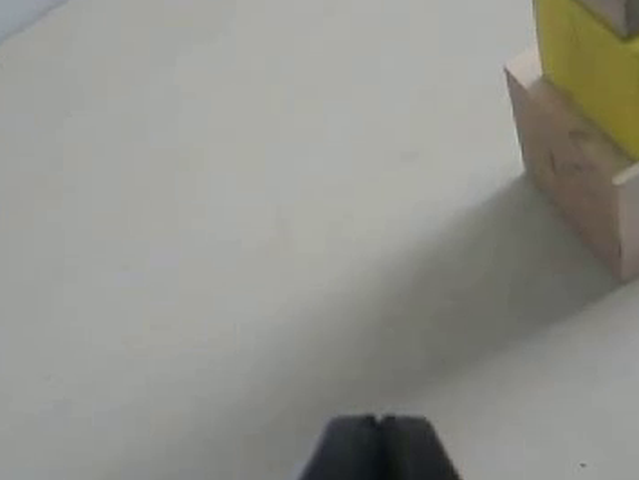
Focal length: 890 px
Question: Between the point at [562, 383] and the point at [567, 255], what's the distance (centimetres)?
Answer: Just about 6.4 centimetres.

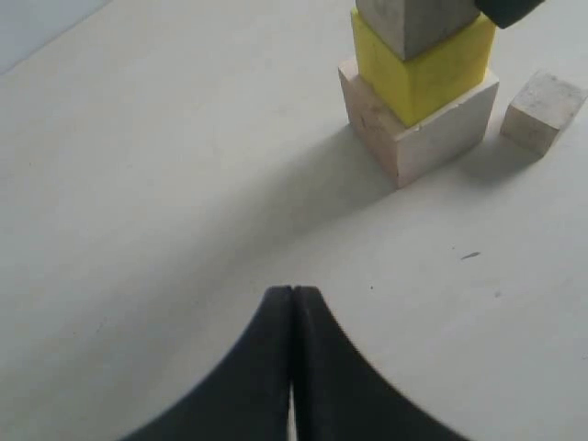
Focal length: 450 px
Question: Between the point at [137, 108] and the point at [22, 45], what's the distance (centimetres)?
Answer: Just about 18.7 centimetres.

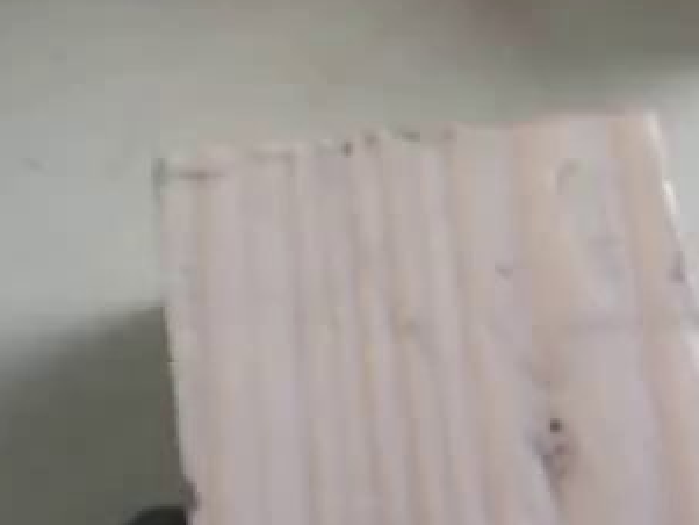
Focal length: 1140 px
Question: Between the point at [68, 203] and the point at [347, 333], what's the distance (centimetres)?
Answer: Just about 6.6 centimetres.

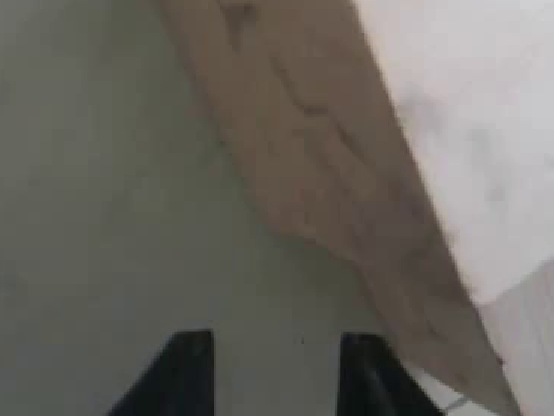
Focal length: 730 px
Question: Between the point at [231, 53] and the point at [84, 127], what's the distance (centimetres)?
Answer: Just about 4.0 centimetres.

